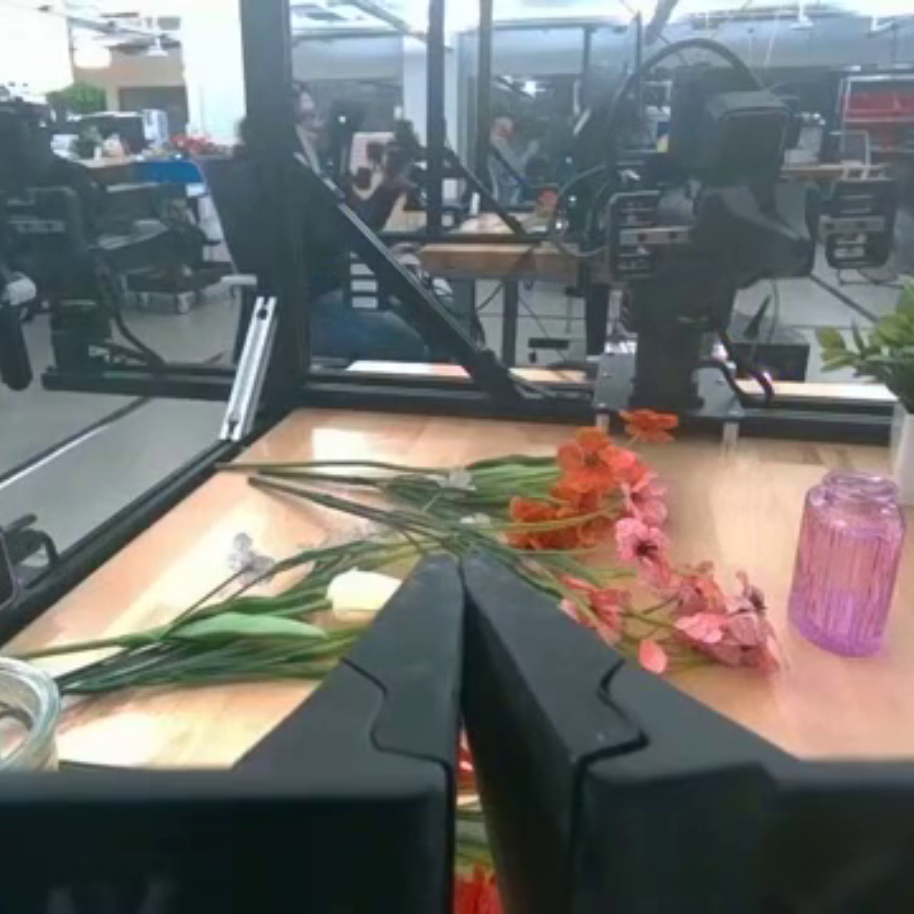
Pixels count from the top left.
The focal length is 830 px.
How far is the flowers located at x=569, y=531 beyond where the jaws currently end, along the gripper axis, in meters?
Around 0.354 meters to go.
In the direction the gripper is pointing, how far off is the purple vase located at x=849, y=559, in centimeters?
About 26.0 centimeters, forward only.
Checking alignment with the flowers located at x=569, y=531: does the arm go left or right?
Right, as far as I can tell.
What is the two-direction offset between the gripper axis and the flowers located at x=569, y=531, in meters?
Aligning the claw with the flowers located at x=569, y=531 in gripper coordinates takes 0.095 meters to the right and 0.164 meters down.
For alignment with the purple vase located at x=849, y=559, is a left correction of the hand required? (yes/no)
No
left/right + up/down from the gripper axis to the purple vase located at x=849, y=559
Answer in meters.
It's 0.211 meters to the right and 0.134 meters down.
